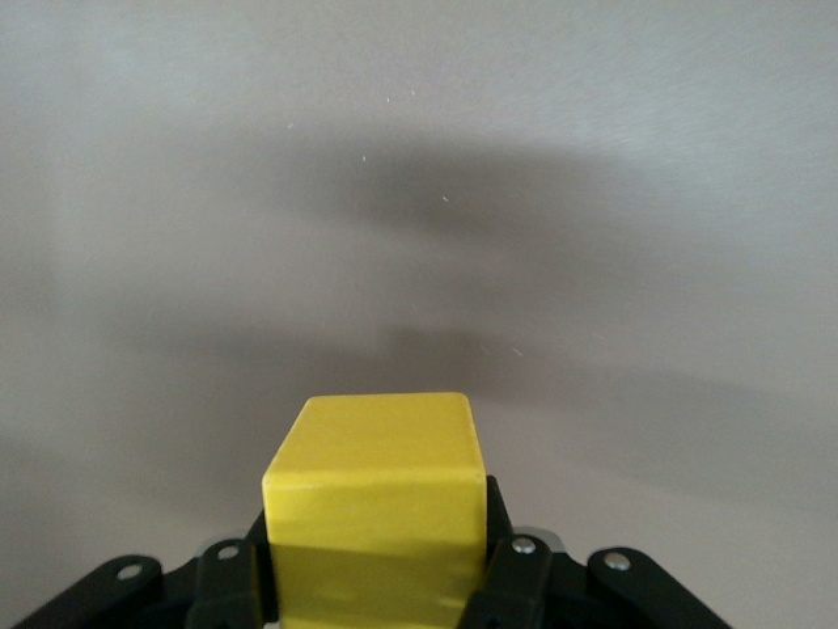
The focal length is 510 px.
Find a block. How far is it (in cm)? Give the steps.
Location: (373, 484)
Edge pixels: (266, 511), (485, 511)
Size in the image = 485 - 266 = 219 px
Real size ≈ 5.0 cm
Depth = focal length · real size / size in the image = 510 · 5.0 / 219 = 11.6 cm
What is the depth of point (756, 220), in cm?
21.2
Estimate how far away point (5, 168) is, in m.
0.296
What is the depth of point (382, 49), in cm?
22.8
